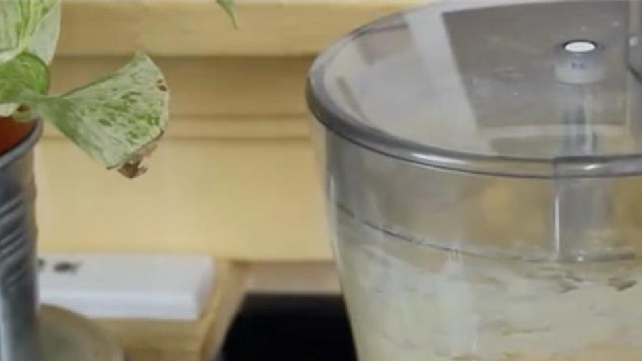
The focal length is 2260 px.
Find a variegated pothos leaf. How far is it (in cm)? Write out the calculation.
Location: (111, 113)
Endpoints: (23, 115), (166, 110)
Size in pixels = sqrt((166 - 23)^2 + (115 - 110)^2) = 143 px
True size ≈ 6.0 cm
Distance = focal length * true size / size in pixels = 2260 * 6.0 / 143 = 94.8 cm
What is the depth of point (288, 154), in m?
1.246
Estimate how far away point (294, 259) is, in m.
1.283
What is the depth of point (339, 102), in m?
1.000
